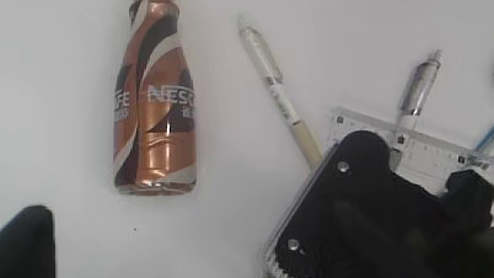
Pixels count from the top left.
Prompt: Compute the lateral displacement of the bottle near <155, 160> from the center of the fingertips. [metres]
Response: Lining my fingers up with the bottle near <155, 160> takes a sideways move of 0.018 meters to the left.

Prompt: Compute the distance between the fingertips and the pen near <267, 68>. [metres]
Response: The straight-line distance between the gripper tips and the pen near <267, 68> is 0.358 meters.

